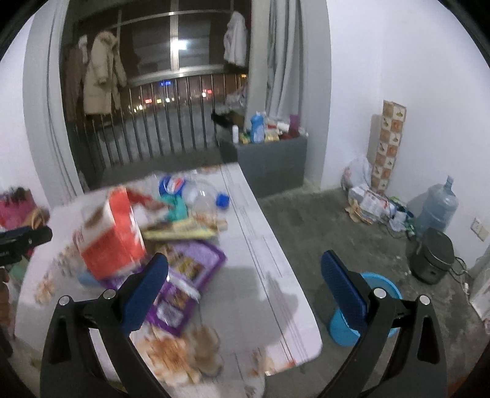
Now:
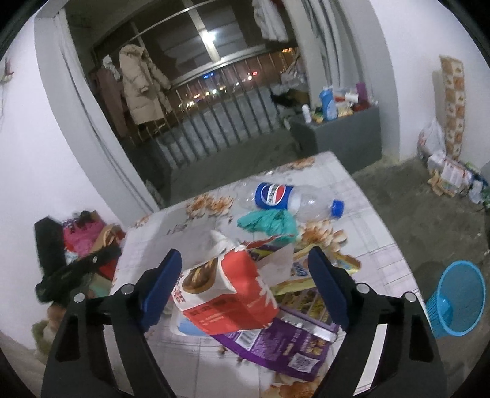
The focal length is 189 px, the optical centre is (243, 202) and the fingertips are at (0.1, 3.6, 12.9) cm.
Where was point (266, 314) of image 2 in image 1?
[134, 249]
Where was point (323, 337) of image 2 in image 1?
[187, 292]
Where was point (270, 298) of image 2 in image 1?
[138, 236]
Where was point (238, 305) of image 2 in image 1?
[116, 239]
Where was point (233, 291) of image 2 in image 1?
[113, 224]
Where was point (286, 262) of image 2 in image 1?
[155, 213]
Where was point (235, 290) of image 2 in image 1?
[114, 223]
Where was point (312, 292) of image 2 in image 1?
[182, 253]
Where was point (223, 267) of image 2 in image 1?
[109, 204]
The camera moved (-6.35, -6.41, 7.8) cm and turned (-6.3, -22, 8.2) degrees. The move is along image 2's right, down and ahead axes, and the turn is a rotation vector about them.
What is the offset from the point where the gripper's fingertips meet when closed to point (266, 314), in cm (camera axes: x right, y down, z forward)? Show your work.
In image 1: (134, 249)
Lens distortion: too large to triangulate
Estimated depth ~ 16.5 cm
Right of the camera ~ 2.3 cm
Down from the camera ~ 11.3 cm
From the fingertips = (right, down, depth) - fingertips = (2.3, 11.3, 16.5) - (0.1, 3.6, 12.9) = (2.2, 7.7, 3.6) cm
If I closed now, would that point be between the fingertips? no
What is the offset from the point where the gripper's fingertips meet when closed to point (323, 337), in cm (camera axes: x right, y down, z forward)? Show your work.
In image 1: (187, 292)
Lens distortion: too large to triangulate
Estimated depth ~ 16.8 cm
Right of the camera ~ 9.6 cm
Down from the camera ~ 16.1 cm
From the fingertips = (right, down, depth) - fingertips = (9.6, 16.1, 16.8) - (0.1, 3.6, 12.9) = (9.5, 12.5, 3.9) cm
If I closed now, would that point be between the fingertips? no
